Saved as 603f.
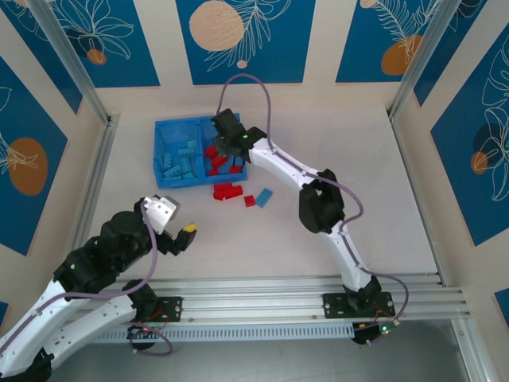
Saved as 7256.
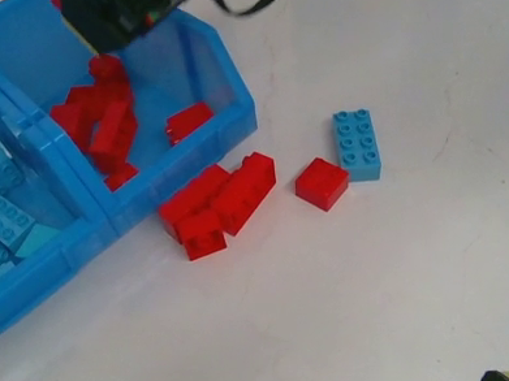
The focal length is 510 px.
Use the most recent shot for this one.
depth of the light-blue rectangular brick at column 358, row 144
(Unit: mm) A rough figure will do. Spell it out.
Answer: Four hundred thirty-one millimetres.
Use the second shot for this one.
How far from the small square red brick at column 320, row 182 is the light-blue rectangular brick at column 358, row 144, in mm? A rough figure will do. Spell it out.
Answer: Fifty-two millimetres.
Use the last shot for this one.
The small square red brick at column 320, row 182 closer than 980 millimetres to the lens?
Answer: Yes.
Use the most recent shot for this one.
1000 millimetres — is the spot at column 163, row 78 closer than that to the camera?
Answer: Yes.
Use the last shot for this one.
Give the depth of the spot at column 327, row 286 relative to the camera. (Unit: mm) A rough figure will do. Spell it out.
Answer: Three hundred seventy-seven millimetres.
